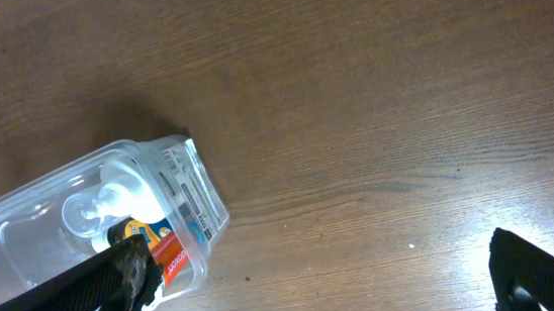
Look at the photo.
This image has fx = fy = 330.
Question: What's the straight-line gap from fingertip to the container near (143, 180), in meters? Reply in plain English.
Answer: The straight-line distance between the gripper tips and the container is 0.195 meters.

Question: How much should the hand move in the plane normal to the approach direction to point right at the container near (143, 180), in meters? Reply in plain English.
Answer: To center the container near (143, 180) on the tool axis, the gripper moves 0.124 meters left and 0.063 meters down.

